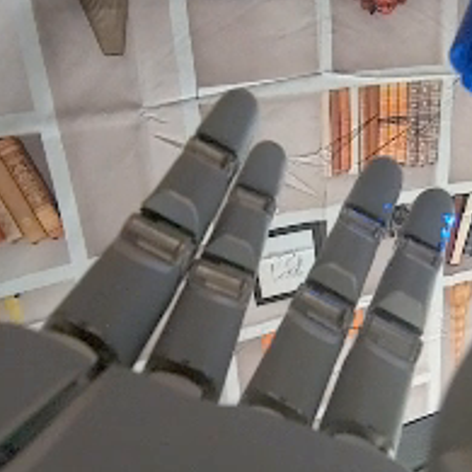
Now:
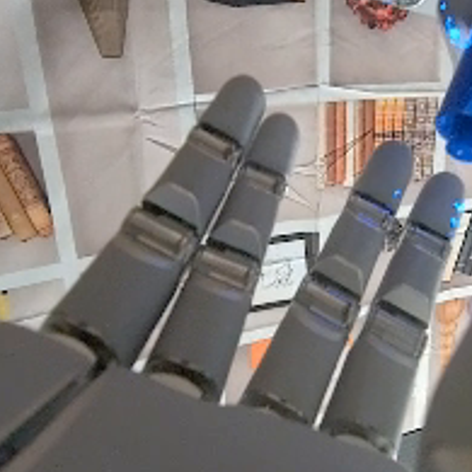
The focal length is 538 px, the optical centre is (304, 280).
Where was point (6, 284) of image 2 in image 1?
[18, 287]
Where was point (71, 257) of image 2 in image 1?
[81, 258]
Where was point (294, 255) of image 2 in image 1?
[302, 245]
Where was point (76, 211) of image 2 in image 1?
[84, 211]
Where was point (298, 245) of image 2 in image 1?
[306, 235]
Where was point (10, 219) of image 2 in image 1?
[20, 222]
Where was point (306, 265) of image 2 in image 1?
[313, 256]
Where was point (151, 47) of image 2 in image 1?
[152, 43]
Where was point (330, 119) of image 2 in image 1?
[333, 108]
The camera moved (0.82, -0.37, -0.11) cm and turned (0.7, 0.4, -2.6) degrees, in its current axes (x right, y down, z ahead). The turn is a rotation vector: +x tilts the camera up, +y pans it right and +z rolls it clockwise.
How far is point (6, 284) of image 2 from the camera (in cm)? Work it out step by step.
Match in image 1: (18, 287)
Lens distortion: small
With the camera's turn undone = (18, 287) rotated by (-0.7, -0.4, 2.6) degrees = (13, 280)
Disparity in x = 13 − 6 = 7 px, too small to triangulate
Estimated depth ≈ 58.9 cm
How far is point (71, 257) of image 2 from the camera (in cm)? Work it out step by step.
Match in image 1: (81, 258)
Lens distortion: small
With the camera's turn undone = (81, 258) rotated by (-0.7, -0.4, 2.6) degrees = (78, 254)
Disparity in x = 78 − 71 = 7 px, too small to triangulate
Estimated depth ≈ 60.7 cm
